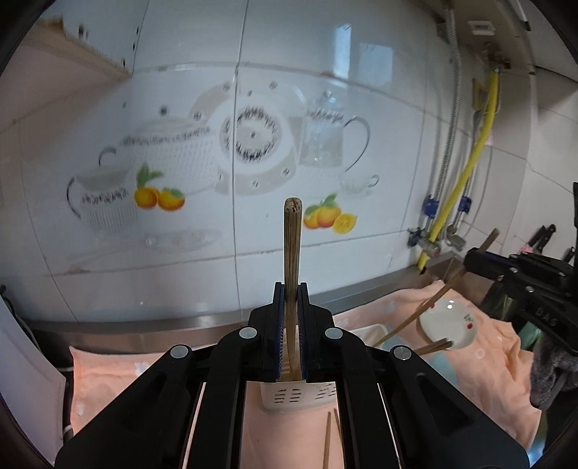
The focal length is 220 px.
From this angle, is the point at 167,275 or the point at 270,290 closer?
the point at 167,275

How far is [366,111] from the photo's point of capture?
0.28 meters

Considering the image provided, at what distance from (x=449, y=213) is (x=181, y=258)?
0.57 meters

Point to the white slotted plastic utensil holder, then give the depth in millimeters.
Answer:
(300, 397), 255 millimeters

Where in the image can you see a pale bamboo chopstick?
(292, 253)

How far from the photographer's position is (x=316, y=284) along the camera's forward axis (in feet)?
1.30

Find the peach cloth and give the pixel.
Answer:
[499, 372]

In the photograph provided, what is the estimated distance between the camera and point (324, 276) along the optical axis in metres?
0.39

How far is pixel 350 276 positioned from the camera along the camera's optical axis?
0.42 m

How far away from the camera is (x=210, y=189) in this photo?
251mm

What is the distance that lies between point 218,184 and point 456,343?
606 millimetres

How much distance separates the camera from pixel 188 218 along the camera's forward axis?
25.5 centimetres

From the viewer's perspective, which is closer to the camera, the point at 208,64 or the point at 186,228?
the point at 208,64

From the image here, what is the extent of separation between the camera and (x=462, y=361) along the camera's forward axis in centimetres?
33.9

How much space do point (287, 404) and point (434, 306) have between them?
1.517 ft

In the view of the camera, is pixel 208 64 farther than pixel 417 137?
No

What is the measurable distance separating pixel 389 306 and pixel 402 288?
0.05 metres

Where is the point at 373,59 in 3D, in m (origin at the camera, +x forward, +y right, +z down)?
(0.237, 0.122, -0.258)

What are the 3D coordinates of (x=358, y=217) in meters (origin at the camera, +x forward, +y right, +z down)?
(0.360, 0.113, -0.026)

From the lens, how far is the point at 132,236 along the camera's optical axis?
233 millimetres
